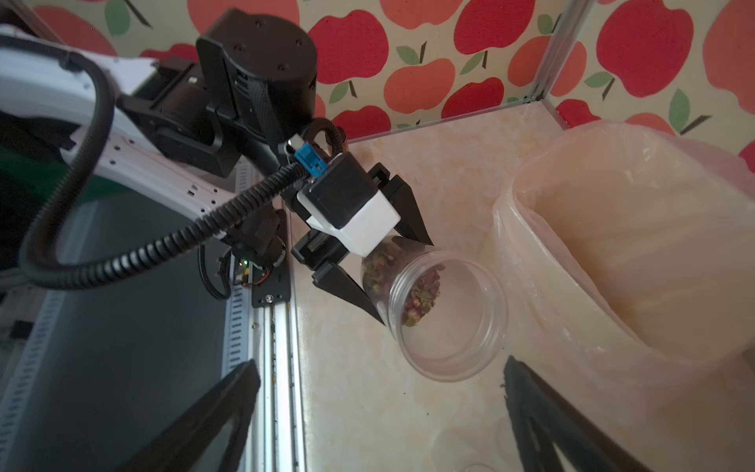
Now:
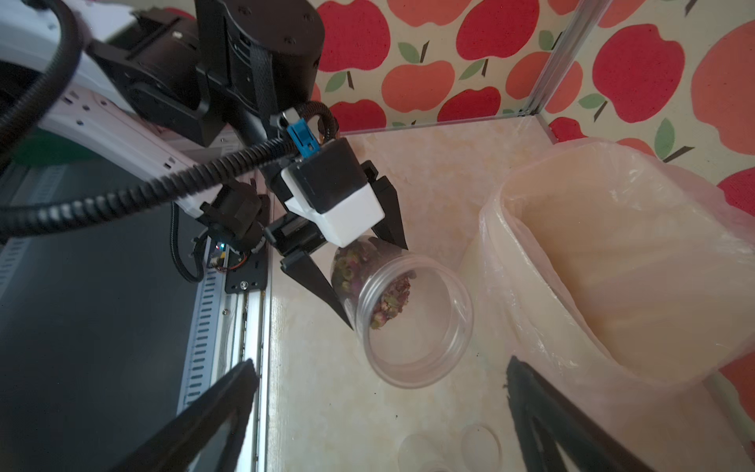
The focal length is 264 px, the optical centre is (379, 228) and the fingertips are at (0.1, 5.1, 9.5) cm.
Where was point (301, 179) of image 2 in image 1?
[315, 200]
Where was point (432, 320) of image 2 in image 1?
[465, 310]
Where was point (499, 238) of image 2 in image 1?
[515, 231]
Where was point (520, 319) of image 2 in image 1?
[543, 309]
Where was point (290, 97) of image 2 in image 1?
[292, 121]
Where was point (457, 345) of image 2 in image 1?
[493, 333]
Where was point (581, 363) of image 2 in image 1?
[609, 348]
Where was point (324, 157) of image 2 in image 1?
[332, 175]
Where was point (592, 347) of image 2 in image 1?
[618, 331]
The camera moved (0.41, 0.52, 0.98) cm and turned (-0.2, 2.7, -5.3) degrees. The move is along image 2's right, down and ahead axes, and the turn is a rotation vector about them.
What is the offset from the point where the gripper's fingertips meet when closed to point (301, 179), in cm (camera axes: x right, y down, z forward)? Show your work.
In image 1: (315, 200)
Lens distortion: small
Corrected for the turn = (315, 200) rotated by (0.2, -2.7, 5.3) degrees = (305, 192)
Parallax in y = 192 - 179 = 13 px
Pixels from centre = 192 - 228 = -36 px
Depth = (focal length * move down - pixels from centre * move ahead) / parallax = (264 * 0.52 - (-36) * 0.98) / 13 = (137.28 - (-35.28)) / 13 = 172.56 / 13 = 13.3 cm
Right of the camera ≈ -3.9 cm
Down from the camera ≈ -2.3 cm
From the fingertips = (right, down, depth) - fingertips = (-3.9, -2.3, 13.3) - (0.1, 5.1, 9.5) = (-4.0, -7.4, 3.8) cm
Between the fingers? no
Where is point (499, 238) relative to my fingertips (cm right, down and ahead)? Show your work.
In image 1: (515, 231)
Lens distortion: small
Corrected for the turn = (515, 231) rotated by (0.2, -2.7, 5.3) degrees = (499, 242)
Parallax in y = 242 - 238 = 4 px, too small to triangulate
Estimated depth ≈ 26.6 cm
Right of the camera = (x - centre x) * depth / focal length = (499 - 379) * 26.6 / 264 = 12.1 cm
Down from the camera = (y - centre y) * depth / focal length = (238 - 228) * 26.6 / 264 = 1.0 cm
From the fingertips = (right, down, depth) - fingertips = (12.1, 1.0, 26.6) - (0.1, 5.1, 9.5) = (12.0, -4.1, 17.1) cm
Between the fingers? no
